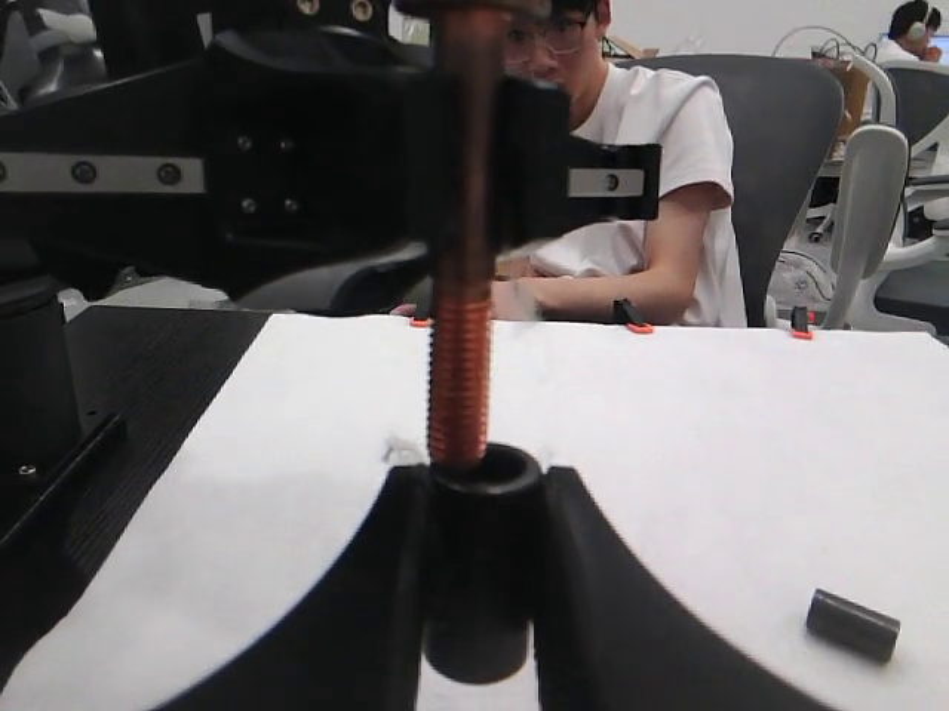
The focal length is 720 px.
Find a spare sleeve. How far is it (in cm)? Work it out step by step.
Location: (853, 624)
Edge pixels: (843, 649), (860, 605)
Apparent span = sqrt((860 - 843)**2 + (649 - 605)**2) = 47 px
True span ~ 1.9 cm
Distance = focal length * true span / apparent span = 720 * 1.9 / 47 = 29.1 cm
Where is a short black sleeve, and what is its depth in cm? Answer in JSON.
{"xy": [478, 569], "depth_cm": 9.9}
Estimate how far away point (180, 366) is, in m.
0.530
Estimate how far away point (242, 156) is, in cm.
13.0
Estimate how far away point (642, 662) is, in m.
0.068
